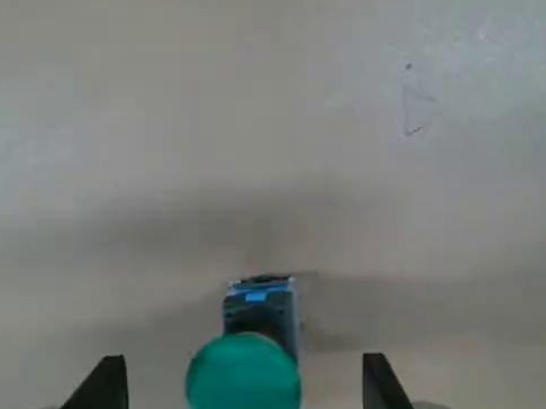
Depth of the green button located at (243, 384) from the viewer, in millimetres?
Roughly 138 millimetres
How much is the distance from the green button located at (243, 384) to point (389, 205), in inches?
Roughly 4.1 inches
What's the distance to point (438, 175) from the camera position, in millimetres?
Roughly 196 millimetres
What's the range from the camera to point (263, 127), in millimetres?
Roughly 202 millimetres
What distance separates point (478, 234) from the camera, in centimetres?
Roughly 19.7 centimetres
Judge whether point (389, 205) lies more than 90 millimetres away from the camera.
Yes
